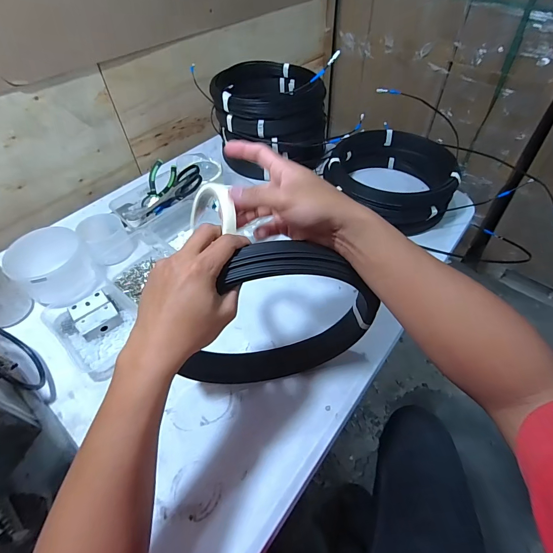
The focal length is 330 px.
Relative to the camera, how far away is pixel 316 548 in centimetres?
93.6

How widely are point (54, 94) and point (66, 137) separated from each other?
10.3cm

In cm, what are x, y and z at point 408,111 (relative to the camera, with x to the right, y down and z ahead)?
(53.5, -67.4, 125.1)

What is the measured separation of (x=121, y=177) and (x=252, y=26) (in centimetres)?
63.8

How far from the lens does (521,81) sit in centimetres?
96.1

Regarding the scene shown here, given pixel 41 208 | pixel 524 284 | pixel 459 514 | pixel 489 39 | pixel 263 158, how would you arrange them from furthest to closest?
pixel 524 284
pixel 489 39
pixel 41 208
pixel 459 514
pixel 263 158

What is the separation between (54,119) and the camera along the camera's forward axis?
29.96 inches

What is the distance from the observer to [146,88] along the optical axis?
890 millimetres

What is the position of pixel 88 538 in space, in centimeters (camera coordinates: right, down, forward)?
(-13.3, 18.2, 25.5)

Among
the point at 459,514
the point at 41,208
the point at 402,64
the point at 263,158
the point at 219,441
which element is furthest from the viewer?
the point at 402,64

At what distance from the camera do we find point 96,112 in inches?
32.29

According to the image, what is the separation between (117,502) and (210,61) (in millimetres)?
1087

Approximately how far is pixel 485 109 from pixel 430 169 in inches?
22.60

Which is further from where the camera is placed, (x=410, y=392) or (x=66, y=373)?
(x=410, y=392)

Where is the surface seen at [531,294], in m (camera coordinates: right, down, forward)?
(1.086, 0.065, 1.375)

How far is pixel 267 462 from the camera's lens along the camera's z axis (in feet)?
1.510

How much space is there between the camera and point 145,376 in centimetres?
28.8

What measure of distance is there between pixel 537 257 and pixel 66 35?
5.567 ft

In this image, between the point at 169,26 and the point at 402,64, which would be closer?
the point at 169,26

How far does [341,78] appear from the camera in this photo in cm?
137.6

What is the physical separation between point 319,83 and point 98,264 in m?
0.634

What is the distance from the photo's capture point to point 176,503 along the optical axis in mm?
440

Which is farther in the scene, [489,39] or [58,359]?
[489,39]
